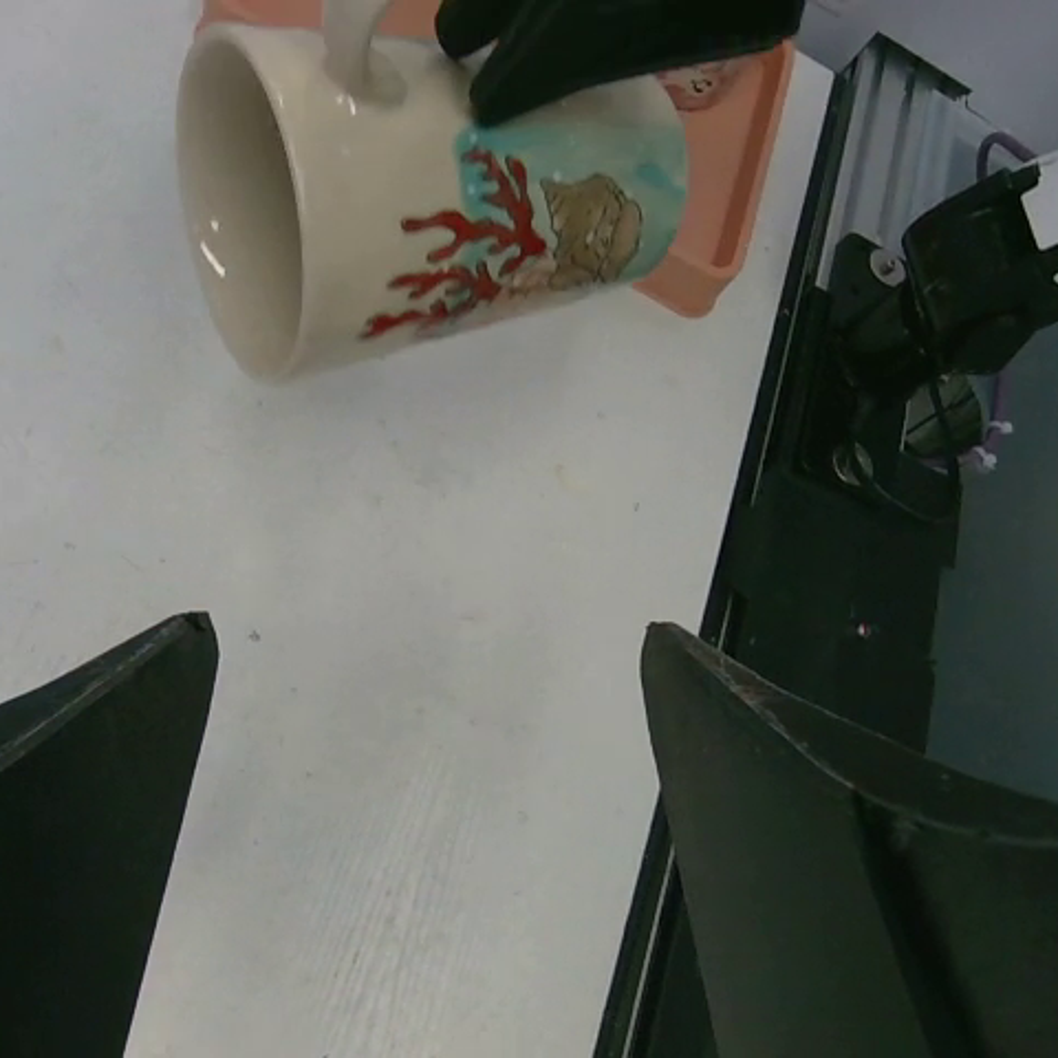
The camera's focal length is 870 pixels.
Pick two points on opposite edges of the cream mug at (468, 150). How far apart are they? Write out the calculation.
True size ≈ 15.0 cm
Edge pixels: (185, 215), (671, 105)
Apparent size = √((671 − 185)² + (215 − 105)²) = 498 px
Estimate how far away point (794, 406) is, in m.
0.54
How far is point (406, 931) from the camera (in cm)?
39.0
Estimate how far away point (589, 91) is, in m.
0.24
